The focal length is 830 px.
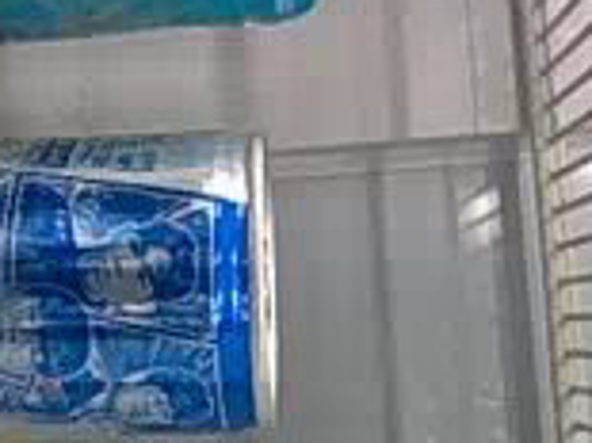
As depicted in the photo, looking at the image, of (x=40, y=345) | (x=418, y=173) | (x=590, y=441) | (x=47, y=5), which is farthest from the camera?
(x=418, y=173)

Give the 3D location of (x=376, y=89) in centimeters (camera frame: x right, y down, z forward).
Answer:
(3.9, -6.6, 43.0)

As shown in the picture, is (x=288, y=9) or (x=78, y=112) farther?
(x=78, y=112)

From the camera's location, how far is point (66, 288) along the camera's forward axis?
0.421 feet

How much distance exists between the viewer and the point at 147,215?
13.2 centimetres

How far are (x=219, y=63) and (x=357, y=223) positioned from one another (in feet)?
0.354

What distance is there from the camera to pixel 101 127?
1.396 feet

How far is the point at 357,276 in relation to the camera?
427 millimetres

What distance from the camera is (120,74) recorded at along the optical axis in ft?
1.403

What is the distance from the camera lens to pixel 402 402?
42.0 centimetres

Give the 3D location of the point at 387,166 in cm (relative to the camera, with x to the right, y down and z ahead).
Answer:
(4.5, -2.7, 43.3)

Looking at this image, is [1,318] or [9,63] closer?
[1,318]

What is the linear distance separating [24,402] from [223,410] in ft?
0.106

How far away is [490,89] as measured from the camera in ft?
1.413

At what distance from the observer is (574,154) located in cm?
41.9

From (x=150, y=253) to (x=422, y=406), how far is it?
31.5cm

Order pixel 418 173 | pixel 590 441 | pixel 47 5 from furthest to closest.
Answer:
pixel 418 173 → pixel 590 441 → pixel 47 5

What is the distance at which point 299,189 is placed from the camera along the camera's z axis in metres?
0.432

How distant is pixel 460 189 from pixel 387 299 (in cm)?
6.7

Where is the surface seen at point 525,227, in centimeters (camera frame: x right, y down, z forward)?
(11.4, 0.4, 43.2)

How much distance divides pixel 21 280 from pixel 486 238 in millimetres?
333

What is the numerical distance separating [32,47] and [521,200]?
0.263 m

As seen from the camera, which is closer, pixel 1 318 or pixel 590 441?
pixel 1 318
